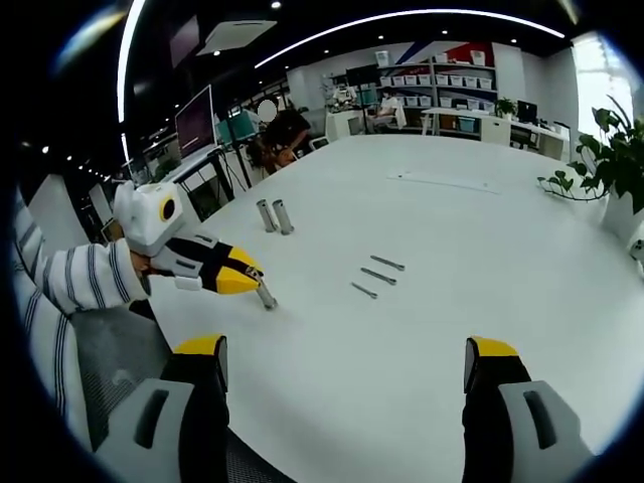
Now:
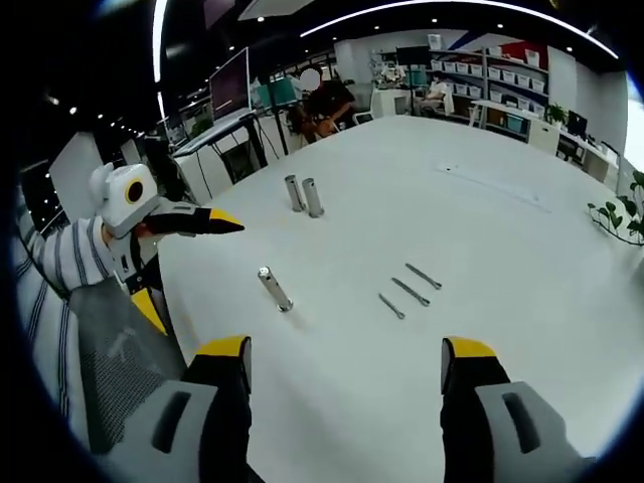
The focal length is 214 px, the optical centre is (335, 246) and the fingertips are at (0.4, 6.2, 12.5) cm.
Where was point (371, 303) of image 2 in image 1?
[345, 291]
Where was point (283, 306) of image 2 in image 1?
[268, 304]
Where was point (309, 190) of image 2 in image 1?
[279, 210]
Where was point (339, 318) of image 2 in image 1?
[320, 307]
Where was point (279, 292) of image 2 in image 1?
[264, 291]
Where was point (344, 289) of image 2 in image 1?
[321, 284]
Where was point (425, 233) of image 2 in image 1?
[385, 230]
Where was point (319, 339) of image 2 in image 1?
[303, 329]
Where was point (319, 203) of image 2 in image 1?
[289, 222]
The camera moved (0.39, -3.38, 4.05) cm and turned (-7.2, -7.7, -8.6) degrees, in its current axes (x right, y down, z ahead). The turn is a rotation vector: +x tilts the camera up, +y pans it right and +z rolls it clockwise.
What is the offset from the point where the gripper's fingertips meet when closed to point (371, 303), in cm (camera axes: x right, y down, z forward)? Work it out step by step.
In image 1: (345, 291)
Lens distortion: small
Without the rotation = (345, 291) rotated by (7.2, 7.7, 8.6) degrees = (369, 267)
Disparity in y = 267 - 303 = -36 px
Pixels from centre = 267 - 246 = 21 px
Depth = (focal length * move down - pixels from centre * move ahead) / disparity = (214 * (-3.38) - 21 * 4.05) / (-36) = (-723.32 - 85.05) / (-36) = -808.37 / (-36) = 22.5 cm
Right of the camera ~ 3.9 cm
Down from the camera ~ 6.2 cm
From the fingertips = (right, down, depth) - fingertips = (3.9, 6.2, 22.5) - (0.4, 6.2, 12.5) = (3.5, 0.0, 10.0) cm
Between the fingers? no
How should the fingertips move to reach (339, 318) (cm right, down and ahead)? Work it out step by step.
In image 1: (320, 307)
Lens distortion: small
Without the rotation = (320, 307) rotated by (7.2, 7.7, 8.6) degrees = (342, 278)
Disparity in y = 278 - 318 = -40 px
Pixels from centre = 278 - 246 = 32 px
Depth = (focal length * move down - pixels from centre * move ahead) / disparity = (214 * (-3.38) - 32 * 4.05) / (-40) = (-723.32 - 129.6) / (-40) = -852.92 / (-40) = 21.3 cm
Right of the camera ~ 0.4 cm
Down from the camera ~ 7.5 cm
From the fingertips = (right, down, depth) - fingertips = (0.4, 7.5, 21.3) - (0.4, 6.2, 12.5) = (0.0, 1.3, 8.8) cm
Between the fingers? no
